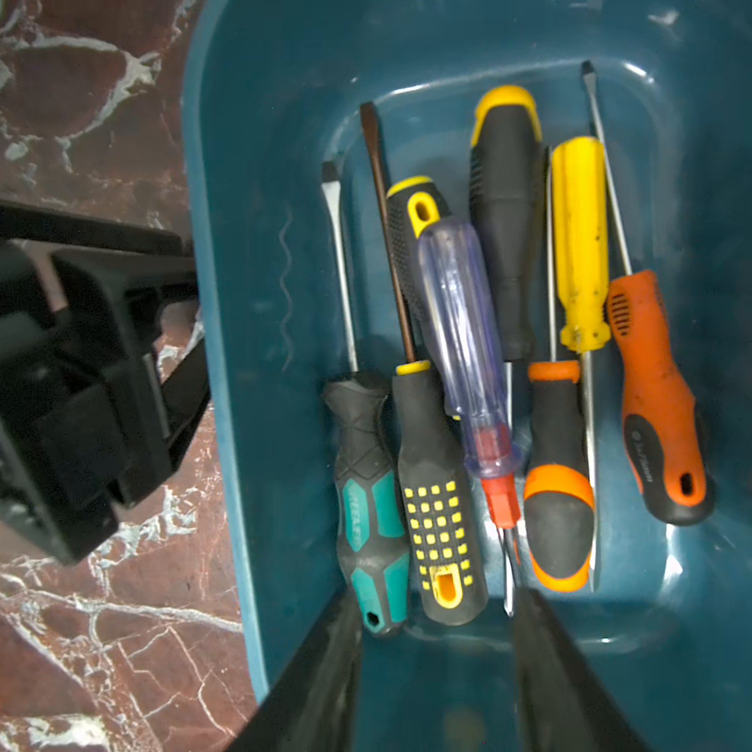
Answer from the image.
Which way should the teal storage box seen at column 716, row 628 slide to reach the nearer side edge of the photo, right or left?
right
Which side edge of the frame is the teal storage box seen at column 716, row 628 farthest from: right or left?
left
